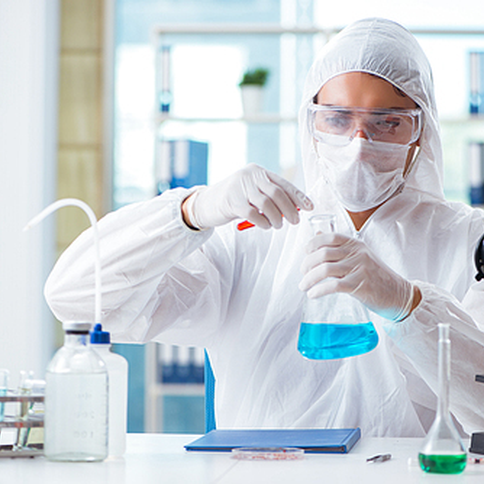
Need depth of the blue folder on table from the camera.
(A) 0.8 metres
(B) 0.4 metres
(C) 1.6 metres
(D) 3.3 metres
(C)
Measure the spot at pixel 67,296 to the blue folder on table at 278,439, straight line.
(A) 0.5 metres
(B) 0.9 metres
(A)
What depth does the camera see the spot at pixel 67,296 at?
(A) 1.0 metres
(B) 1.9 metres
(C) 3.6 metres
(B)
